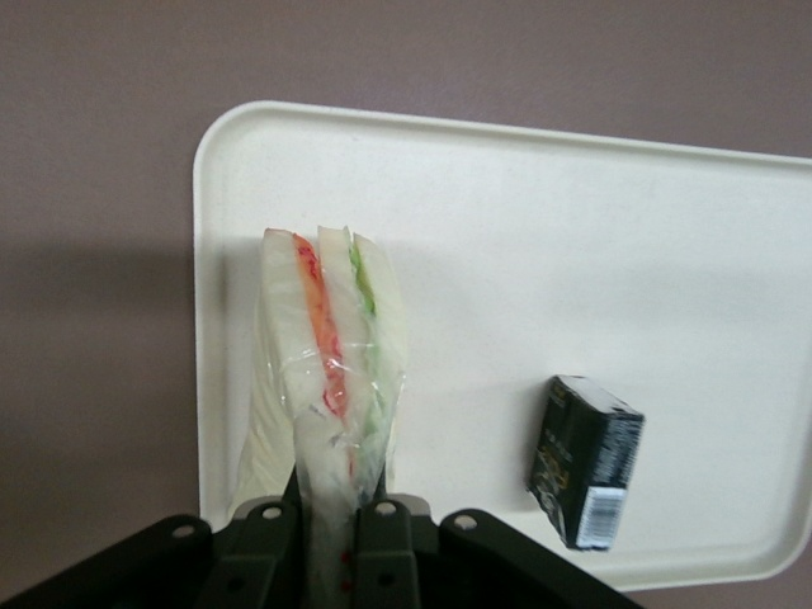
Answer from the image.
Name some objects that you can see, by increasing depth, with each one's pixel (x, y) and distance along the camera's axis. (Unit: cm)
- small black box: [586, 451], 23.9 cm
- white tray: [678, 279], 28.6 cm

